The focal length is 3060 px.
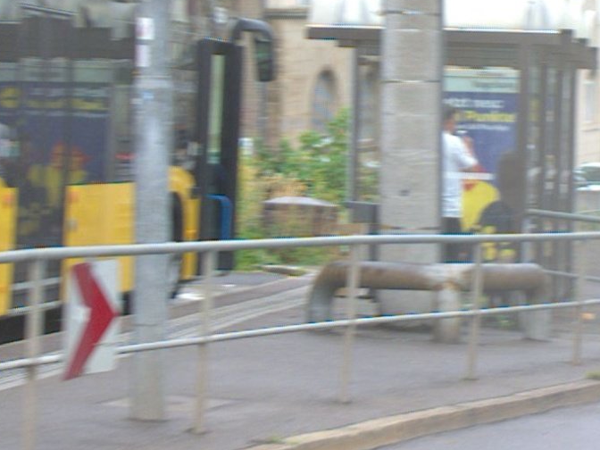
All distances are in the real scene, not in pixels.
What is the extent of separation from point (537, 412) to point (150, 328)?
192 inches

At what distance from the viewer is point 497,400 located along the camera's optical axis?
1825 centimetres

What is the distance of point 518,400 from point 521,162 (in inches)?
412

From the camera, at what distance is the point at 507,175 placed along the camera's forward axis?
93.9ft

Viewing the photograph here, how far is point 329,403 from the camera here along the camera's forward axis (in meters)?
17.2

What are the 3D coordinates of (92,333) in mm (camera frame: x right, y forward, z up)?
(-883, 13025, -458)

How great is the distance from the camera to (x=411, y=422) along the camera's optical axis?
16.4 metres

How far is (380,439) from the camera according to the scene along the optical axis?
1534 centimetres

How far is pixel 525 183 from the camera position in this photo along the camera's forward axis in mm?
28593

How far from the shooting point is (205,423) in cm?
1565

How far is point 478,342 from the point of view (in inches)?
848

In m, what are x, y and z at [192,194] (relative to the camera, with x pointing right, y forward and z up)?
(-0.87, 24.61, 0.25)

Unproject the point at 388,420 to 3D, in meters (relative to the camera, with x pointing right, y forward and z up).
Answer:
(0.48, 16.60, -1.05)

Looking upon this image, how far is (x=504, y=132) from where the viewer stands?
28.6m
